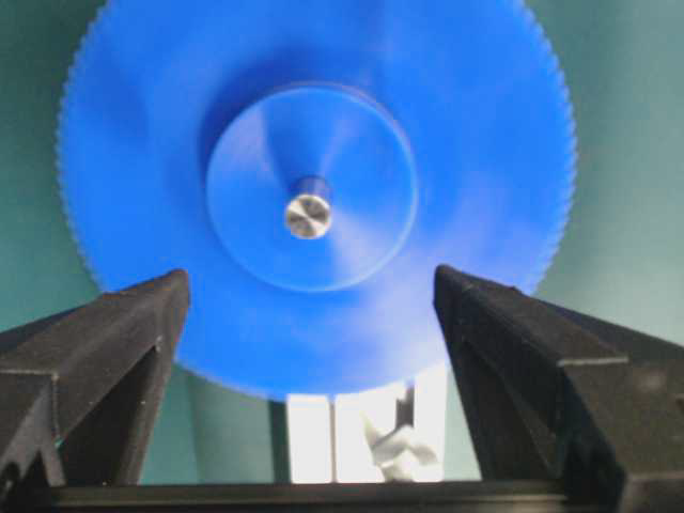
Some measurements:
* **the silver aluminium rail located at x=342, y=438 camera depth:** 26.9 cm
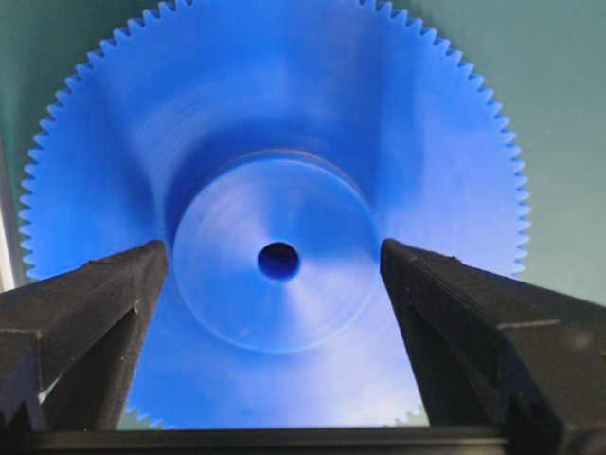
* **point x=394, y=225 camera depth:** 18.0 cm
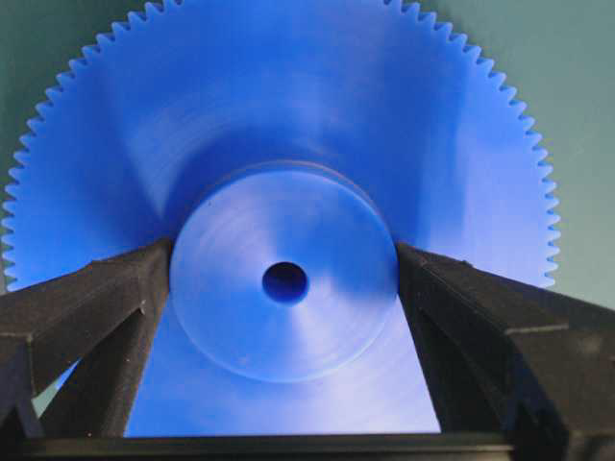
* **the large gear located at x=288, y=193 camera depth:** 15.2 cm
